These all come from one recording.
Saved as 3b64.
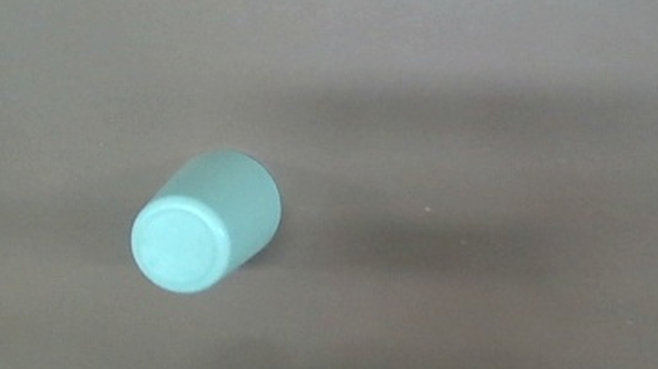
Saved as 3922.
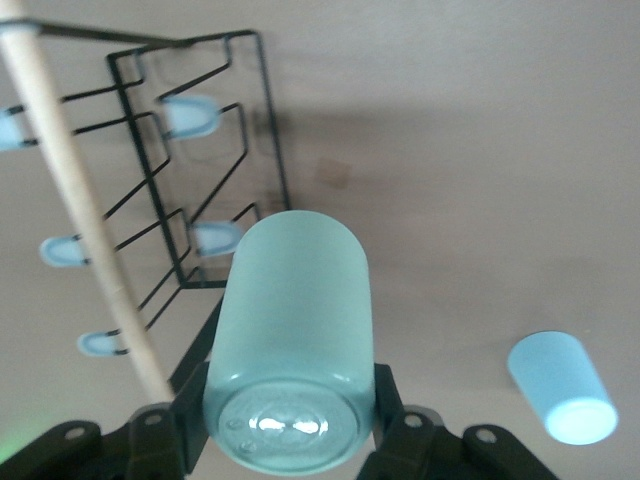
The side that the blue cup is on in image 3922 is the right.
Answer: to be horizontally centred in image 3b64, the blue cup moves right.
